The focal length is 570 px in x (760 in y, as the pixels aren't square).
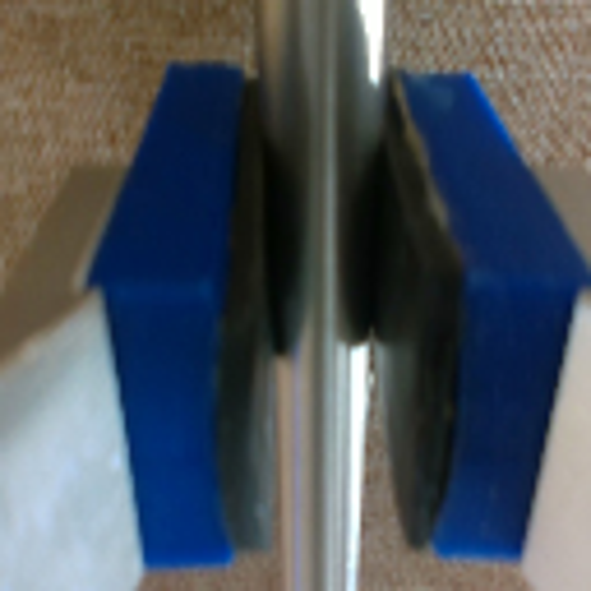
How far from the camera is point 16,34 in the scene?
0.836ft

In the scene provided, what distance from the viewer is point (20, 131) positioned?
27.4 centimetres

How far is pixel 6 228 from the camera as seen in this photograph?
0.934 ft

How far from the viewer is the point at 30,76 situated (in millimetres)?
264

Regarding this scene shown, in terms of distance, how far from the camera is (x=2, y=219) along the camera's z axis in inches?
11.14
